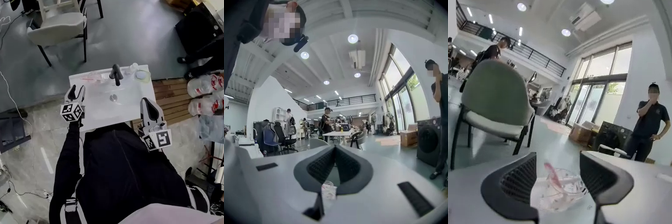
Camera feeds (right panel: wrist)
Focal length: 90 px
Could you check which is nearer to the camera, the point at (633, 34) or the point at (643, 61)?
the point at (643, 61)

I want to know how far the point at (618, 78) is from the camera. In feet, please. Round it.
9 ft

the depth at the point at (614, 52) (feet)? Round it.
11 ft

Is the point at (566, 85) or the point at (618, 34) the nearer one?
the point at (618, 34)

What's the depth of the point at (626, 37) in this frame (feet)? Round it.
8 ft

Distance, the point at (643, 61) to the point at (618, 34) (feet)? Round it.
6 ft

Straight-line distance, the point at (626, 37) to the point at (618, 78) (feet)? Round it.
6 ft

